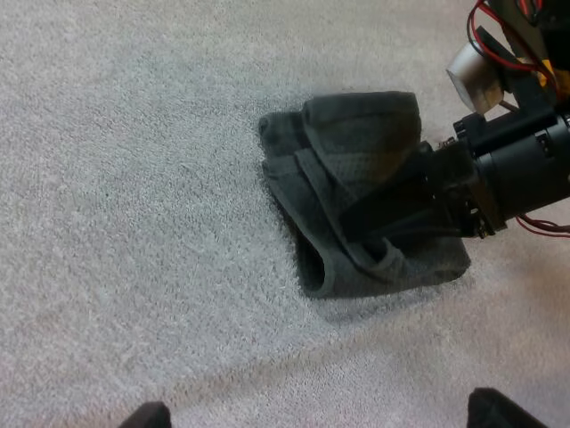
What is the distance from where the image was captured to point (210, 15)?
39.0 cm

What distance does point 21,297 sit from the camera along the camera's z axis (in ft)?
0.854

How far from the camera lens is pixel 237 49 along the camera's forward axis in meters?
0.391

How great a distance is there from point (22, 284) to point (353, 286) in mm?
187

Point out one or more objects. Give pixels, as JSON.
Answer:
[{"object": "folded towel", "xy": [356, 151]}]

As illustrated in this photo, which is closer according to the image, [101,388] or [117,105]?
[101,388]

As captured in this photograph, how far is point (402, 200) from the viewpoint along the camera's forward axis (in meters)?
0.302

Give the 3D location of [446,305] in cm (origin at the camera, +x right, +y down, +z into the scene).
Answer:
(11.4, 6.2, 40.9)

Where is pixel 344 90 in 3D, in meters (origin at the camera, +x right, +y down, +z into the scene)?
(0.039, -0.106, 0.436)

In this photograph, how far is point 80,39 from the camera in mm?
329

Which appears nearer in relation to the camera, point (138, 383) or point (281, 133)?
point (138, 383)

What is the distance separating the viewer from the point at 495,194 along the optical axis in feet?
1.008

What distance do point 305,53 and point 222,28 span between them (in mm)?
70

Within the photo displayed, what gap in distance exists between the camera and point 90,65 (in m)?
0.326

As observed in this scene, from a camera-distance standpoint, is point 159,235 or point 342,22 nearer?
point 159,235

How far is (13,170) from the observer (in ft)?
0.920

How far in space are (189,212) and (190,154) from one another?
0.130 feet

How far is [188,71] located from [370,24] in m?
0.200
